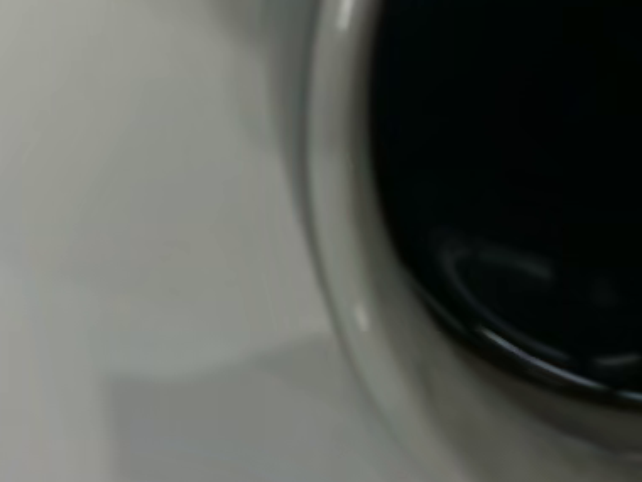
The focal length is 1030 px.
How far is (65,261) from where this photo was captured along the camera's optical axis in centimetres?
18.5

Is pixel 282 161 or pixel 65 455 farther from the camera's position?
pixel 65 455

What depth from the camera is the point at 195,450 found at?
196 millimetres

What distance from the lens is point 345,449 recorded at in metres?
0.20

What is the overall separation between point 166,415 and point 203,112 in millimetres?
59

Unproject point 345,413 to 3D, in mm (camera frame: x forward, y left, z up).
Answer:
(192, -5, -32)

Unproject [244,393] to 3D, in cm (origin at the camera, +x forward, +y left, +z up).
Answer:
(19.2, 1.4, -2.9)

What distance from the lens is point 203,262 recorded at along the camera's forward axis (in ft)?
0.60

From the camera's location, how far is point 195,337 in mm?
188

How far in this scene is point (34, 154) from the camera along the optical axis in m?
0.18

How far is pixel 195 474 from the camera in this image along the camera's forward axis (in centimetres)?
19.8

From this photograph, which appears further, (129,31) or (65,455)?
(65,455)

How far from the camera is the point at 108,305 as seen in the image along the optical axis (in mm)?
187

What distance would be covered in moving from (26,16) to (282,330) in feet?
0.23

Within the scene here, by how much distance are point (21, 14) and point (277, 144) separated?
0.155 ft

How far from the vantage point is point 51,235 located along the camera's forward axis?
0.18 metres

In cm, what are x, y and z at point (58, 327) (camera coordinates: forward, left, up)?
(18.9, 4.9, -1.6)

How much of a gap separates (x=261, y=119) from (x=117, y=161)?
1.03 inches
